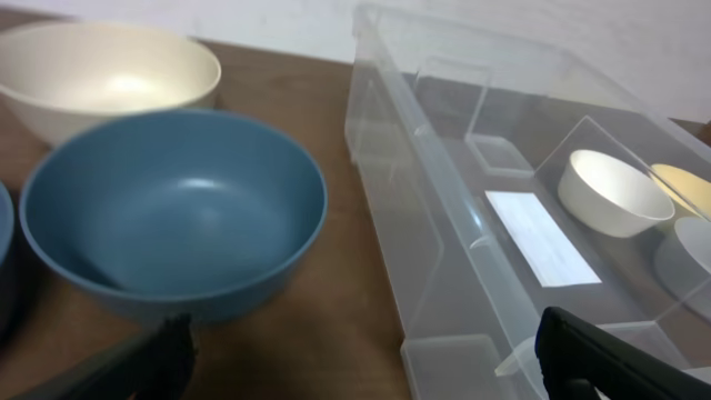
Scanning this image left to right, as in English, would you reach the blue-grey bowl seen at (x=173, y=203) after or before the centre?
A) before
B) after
A
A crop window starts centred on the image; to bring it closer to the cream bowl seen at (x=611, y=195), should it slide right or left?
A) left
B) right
B
